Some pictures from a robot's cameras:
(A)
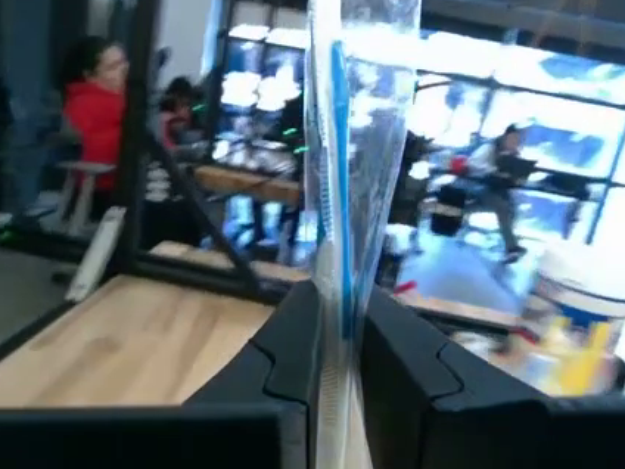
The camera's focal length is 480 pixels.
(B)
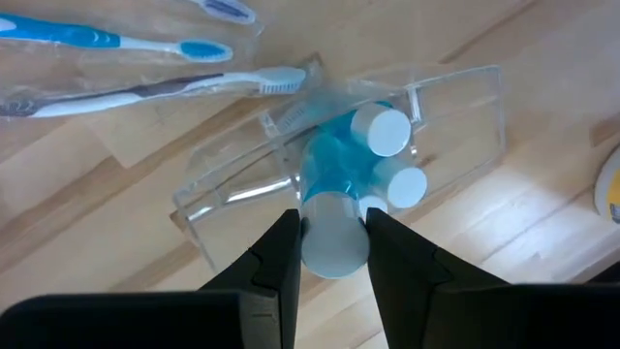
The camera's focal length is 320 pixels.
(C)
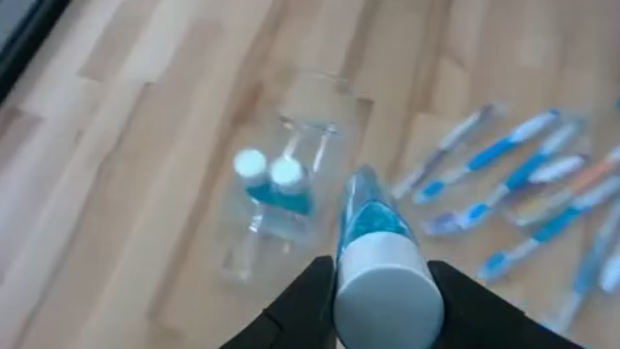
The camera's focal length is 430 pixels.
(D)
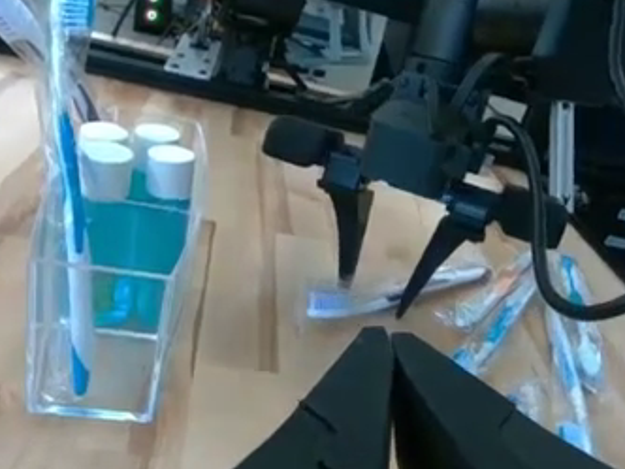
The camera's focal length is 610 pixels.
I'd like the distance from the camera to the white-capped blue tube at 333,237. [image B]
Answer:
Roughly 0.1 m
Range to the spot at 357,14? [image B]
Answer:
Roughly 0.2 m
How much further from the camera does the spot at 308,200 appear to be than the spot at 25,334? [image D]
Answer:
Roughly 0.2 m
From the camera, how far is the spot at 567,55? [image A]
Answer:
Roughly 4.0 m
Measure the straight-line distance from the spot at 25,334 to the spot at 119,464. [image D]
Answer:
Roughly 0.1 m
